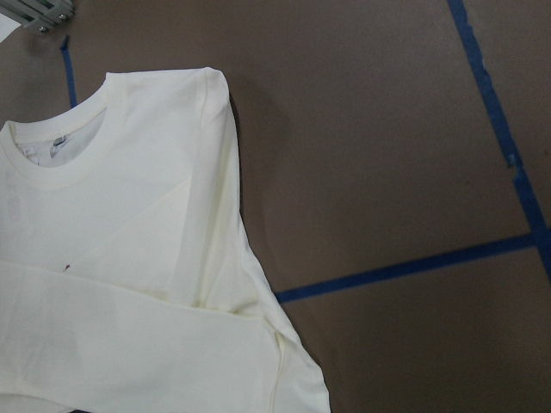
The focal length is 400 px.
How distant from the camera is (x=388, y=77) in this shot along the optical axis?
329 millimetres

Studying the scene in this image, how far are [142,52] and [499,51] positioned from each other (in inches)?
13.53

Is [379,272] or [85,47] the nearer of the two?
[379,272]

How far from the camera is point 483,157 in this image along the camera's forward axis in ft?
0.97

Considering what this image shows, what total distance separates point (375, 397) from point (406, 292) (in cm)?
8.4

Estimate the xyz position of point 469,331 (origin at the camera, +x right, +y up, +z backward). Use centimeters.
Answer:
(14.0, -9.2, -28.8)

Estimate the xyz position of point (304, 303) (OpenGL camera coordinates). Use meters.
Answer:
(0.023, -0.083, -0.335)

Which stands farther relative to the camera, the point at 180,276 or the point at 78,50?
the point at 78,50

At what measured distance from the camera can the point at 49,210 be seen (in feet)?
1.51

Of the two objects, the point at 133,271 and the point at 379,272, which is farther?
the point at 133,271

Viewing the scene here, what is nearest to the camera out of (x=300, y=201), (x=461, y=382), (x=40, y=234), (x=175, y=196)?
(x=461, y=382)

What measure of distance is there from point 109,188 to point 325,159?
0.782ft

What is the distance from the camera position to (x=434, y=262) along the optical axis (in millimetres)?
301

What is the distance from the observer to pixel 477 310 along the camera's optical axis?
0.942 ft

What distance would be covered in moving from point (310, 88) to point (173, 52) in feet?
0.53

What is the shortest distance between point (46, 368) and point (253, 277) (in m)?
0.27

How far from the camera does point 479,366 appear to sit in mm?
283

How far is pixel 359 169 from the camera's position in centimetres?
33.0

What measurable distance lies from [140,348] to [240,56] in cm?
30.0

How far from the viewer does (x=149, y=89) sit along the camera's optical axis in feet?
1.38

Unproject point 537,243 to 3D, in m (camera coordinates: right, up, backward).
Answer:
(0.183, -0.027, -0.278)

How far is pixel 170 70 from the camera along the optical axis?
0.41 m

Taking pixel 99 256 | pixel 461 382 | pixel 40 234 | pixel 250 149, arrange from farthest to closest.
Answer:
pixel 40 234, pixel 99 256, pixel 250 149, pixel 461 382
